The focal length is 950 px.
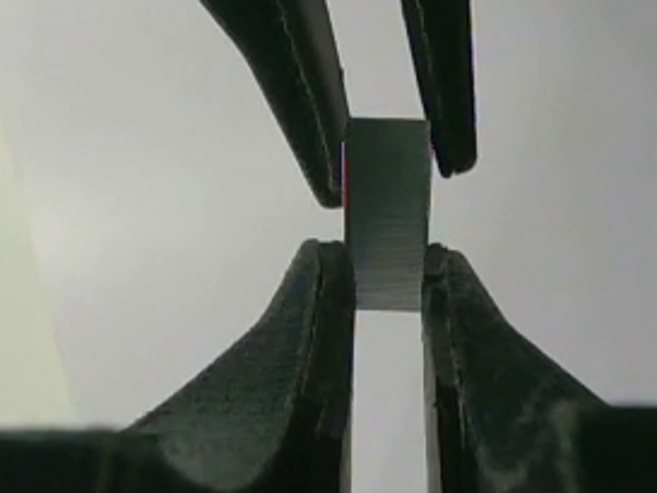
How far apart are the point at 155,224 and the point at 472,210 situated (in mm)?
260

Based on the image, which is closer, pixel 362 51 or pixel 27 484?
pixel 27 484

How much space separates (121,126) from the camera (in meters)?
0.77

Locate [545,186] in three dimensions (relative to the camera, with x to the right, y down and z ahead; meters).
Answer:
(0.150, -0.042, 0.643)

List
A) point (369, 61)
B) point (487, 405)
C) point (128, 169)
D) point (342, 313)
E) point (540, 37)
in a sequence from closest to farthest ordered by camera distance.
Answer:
point (487, 405) < point (342, 313) < point (540, 37) < point (369, 61) < point (128, 169)

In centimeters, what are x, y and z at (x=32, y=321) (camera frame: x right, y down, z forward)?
(-30.2, 7.4, 101.2)

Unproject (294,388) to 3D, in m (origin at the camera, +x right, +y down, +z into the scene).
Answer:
(-0.003, 0.013, 0.089)

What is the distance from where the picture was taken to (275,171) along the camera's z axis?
2.318 ft

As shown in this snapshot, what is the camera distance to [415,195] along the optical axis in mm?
143

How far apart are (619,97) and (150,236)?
0.38 metres

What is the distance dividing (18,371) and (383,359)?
1.580ft

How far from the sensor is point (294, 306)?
0.11 meters

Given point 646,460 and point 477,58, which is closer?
point 646,460

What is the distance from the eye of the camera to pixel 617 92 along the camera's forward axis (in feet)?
2.00

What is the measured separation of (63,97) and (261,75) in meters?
0.69

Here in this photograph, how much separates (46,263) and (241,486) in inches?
32.04

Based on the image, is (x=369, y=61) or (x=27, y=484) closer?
(x=27, y=484)

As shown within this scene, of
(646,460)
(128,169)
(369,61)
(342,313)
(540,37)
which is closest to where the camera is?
(646,460)

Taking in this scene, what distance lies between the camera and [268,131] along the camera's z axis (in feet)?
2.32

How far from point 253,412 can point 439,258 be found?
58 mm

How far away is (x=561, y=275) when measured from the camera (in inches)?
25.52

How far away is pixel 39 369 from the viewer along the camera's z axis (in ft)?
3.35

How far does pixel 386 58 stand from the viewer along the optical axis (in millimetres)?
678
